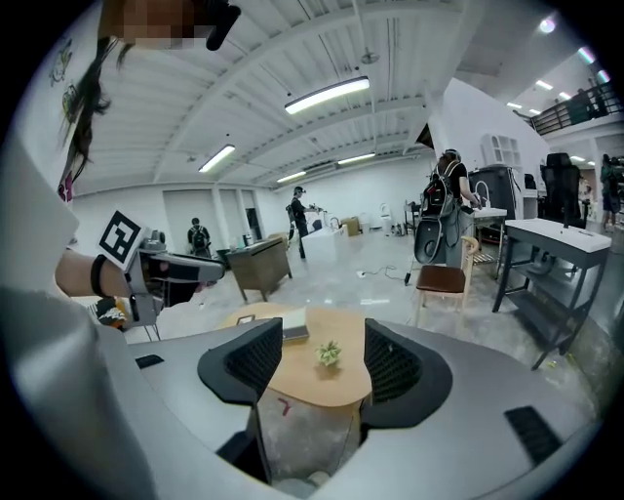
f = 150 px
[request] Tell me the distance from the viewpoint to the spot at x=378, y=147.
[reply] The spot at x=378, y=147 sits about 3768 mm away.
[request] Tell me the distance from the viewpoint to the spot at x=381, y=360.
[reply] The spot at x=381, y=360 sits about 67 mm away.
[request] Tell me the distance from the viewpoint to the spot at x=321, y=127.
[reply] The spot at x=321, y=127 sits about 2469 mm away.
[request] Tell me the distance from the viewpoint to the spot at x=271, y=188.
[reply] The spot at x=271, y=188 sits about 5366 mm away.
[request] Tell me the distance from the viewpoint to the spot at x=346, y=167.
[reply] The spot at x=346, y=167 sits about 4815 mm away.
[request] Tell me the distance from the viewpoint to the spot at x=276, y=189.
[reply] The spot at x=276, y=189 sits about 5252 mm away.
